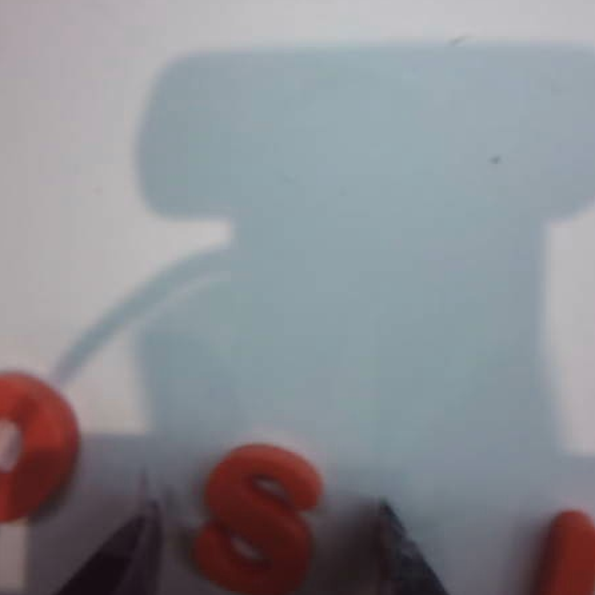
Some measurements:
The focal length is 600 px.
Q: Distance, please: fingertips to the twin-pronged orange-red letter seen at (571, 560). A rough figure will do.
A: Estimated at 5 cm.
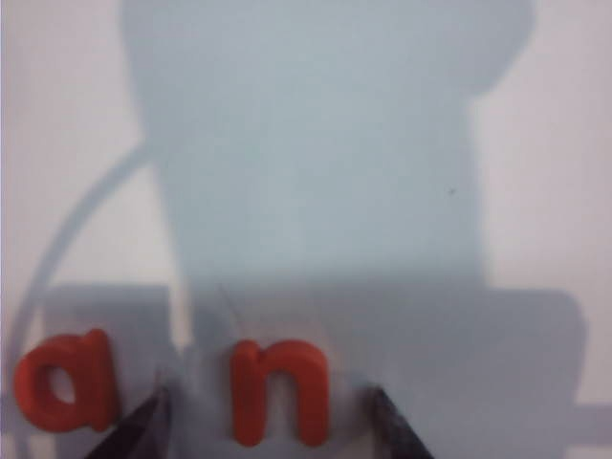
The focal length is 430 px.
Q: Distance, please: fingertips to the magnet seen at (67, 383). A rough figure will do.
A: Estimated at 5 cm.
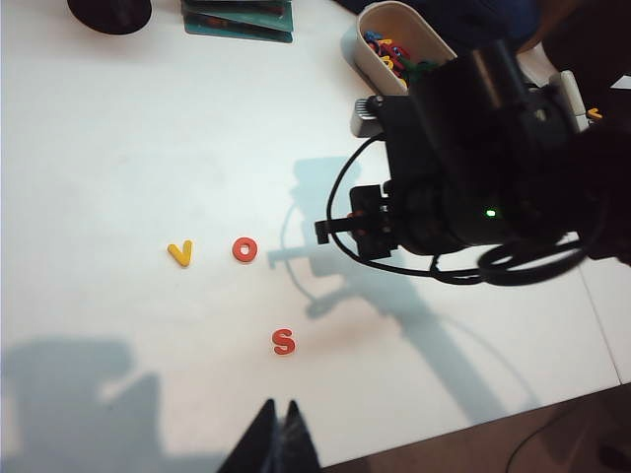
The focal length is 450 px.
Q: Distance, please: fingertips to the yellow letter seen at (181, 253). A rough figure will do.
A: Estimated at 35 cm.
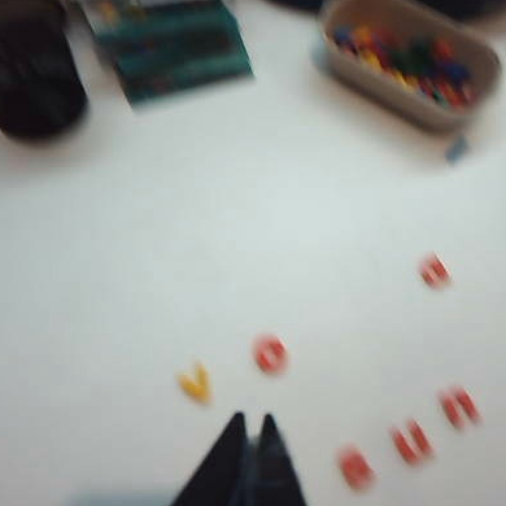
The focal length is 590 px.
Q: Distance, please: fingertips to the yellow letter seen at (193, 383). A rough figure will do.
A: Estimated at 37 cm.
